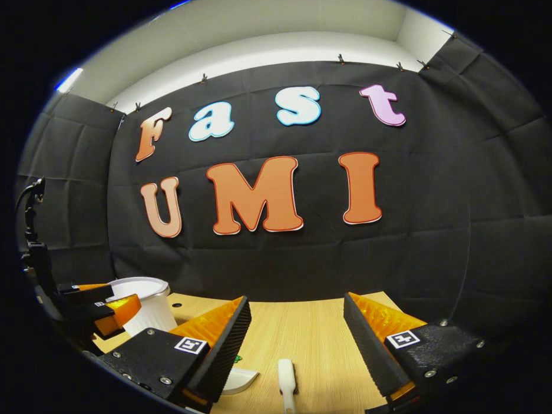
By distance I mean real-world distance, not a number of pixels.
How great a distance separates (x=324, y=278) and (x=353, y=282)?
0.125 metres

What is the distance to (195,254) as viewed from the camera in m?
0.726

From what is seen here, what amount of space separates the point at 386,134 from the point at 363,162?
9.06 inches

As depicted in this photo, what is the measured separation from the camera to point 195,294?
2.470 ft

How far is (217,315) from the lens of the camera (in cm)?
10.9

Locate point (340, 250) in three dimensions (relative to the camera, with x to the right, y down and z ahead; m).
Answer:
(0.239, 0.185, 0.660)

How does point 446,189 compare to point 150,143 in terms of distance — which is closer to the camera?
point 446,189

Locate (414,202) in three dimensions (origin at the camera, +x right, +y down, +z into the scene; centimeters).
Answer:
(57.4, -2.8, 63.4)

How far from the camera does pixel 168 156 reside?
737 millimetres

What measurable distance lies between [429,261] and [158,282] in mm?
1028

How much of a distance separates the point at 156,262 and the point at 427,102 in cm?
173.8

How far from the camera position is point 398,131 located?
2.235ft

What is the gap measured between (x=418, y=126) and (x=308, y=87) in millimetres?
608

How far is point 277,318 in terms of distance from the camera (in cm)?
57.1

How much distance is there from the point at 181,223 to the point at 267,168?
43.2 cm

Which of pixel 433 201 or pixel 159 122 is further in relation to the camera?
pixel 159 122

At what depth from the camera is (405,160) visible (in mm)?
661

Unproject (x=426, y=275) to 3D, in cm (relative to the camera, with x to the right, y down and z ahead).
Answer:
(66.8, 34.3, 58.8)

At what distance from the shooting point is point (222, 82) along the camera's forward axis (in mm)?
795

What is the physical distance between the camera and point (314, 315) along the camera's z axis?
56.7 centimetres
